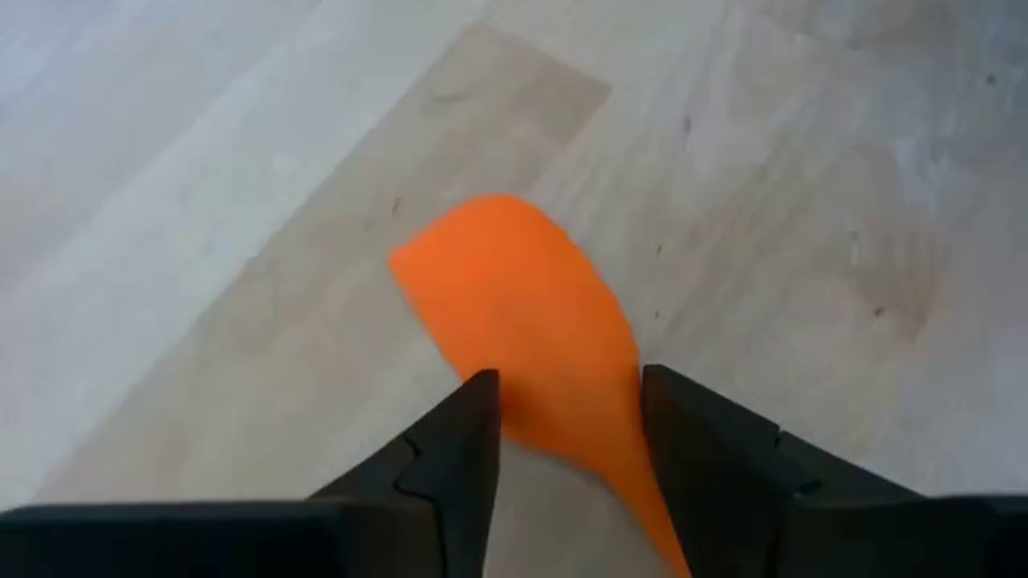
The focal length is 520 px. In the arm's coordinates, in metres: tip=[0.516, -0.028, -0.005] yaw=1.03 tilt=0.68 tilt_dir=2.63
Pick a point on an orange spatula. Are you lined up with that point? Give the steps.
Orange spatula: at (538, 347)
Spot straight below the gripper: (566, 385)
Error right in the picture ≈ -0.005 m
Error up in the picture ≈ 0.007 m
Picture right, in the arm's axes = (cos(yaw), sin(yaw)) = (cos(1.03), sin(1.03)) = (0.515, 0.857)
Picture up, in the arm's axes = (-sin(yaw), cos(yaw)) = (-0.857, 0.515)
Move = error right · picture right + error up · picture up = -0.005 · (0.515, 0.857) + 0.007 · (-0.857, 0.515) = (-0.009, -0.001) m
Goal = tip + move = (0.516, -0.028) + (-0.009, -0.001) = (0.507, -0.029) m
Distance to move = √((-0.009)² + (-0.001)²) = 0.009 m
Lined up (within 0.02 m)? 0.009 < 0.02, so yes
